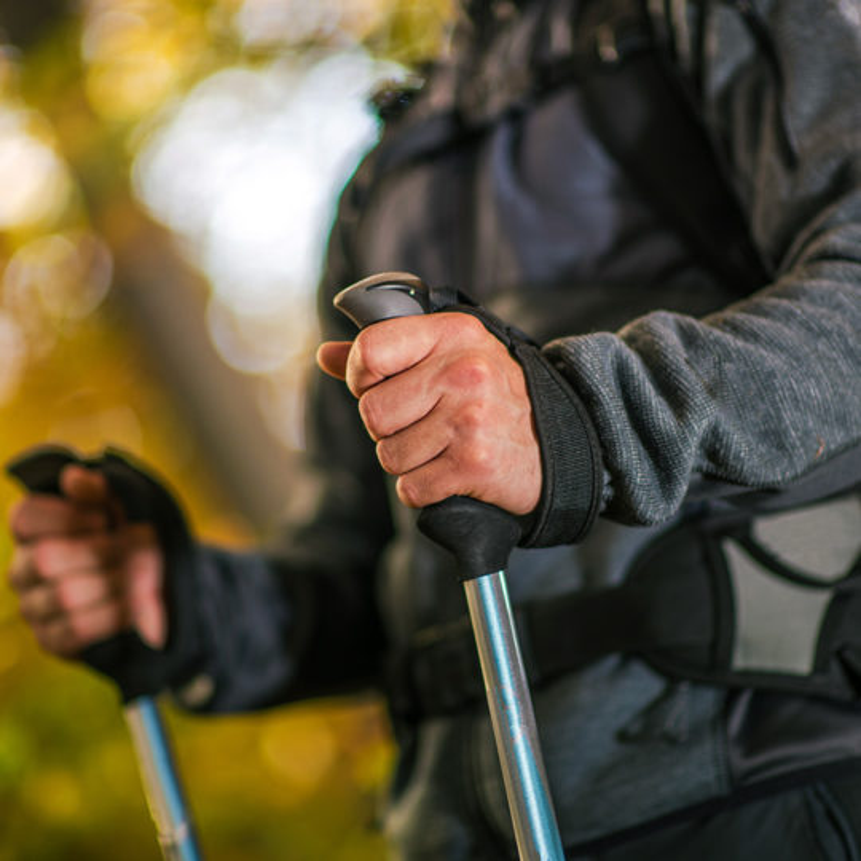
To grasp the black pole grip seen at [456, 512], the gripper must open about thirty-seven millimetres.
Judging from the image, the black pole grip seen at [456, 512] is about one hundred fifty millimetres long.
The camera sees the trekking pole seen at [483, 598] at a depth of six hundred fourteen millimetres.
